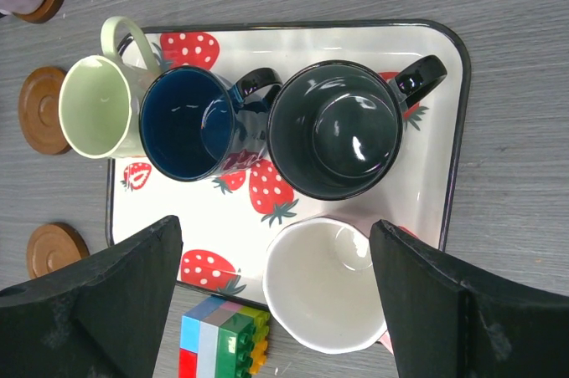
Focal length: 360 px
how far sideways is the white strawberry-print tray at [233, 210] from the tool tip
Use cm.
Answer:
4.6 cm left.
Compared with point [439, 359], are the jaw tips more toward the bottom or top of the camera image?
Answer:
Top.
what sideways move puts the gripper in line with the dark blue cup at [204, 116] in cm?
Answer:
7.0 cm left.
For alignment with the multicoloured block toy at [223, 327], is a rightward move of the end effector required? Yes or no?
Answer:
No.
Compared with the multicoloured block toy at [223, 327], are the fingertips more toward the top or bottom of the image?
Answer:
Top.
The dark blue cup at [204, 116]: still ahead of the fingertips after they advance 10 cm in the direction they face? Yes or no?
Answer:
Yes.
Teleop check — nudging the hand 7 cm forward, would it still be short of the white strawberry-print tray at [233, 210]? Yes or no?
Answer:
Yes.
